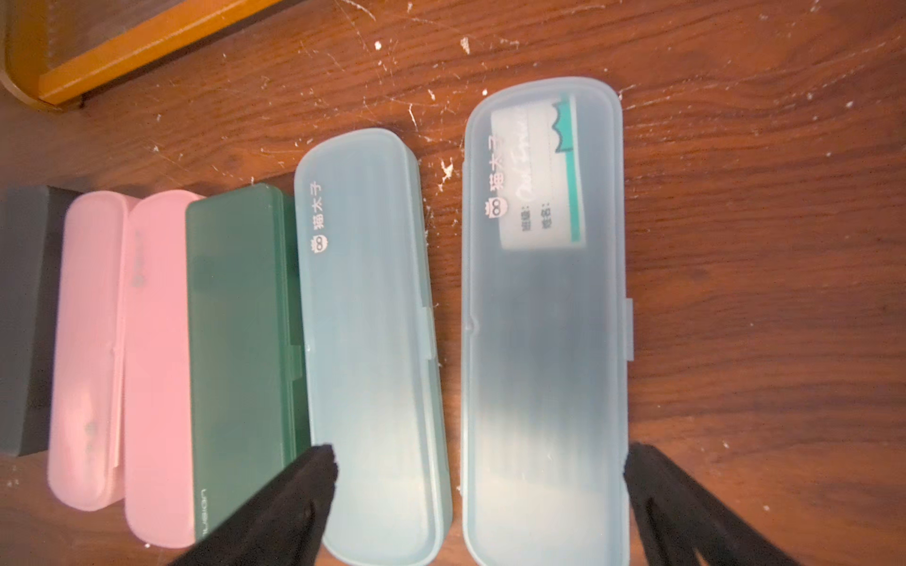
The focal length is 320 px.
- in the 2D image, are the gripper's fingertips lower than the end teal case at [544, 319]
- yes
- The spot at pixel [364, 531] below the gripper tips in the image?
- yes
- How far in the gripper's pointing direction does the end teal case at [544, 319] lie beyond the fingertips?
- ~6.3 centimeters
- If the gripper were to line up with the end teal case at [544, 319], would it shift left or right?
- right
